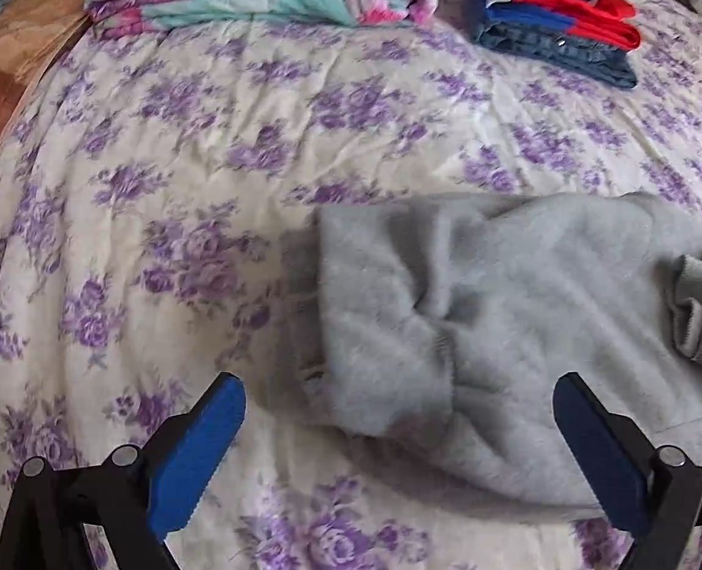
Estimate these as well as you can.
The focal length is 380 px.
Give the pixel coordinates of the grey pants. (500, 337)
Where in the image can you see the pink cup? I'd need a view that shows the pink cup, and this one doesn't.
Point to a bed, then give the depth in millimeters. (218, 147), 242 mm
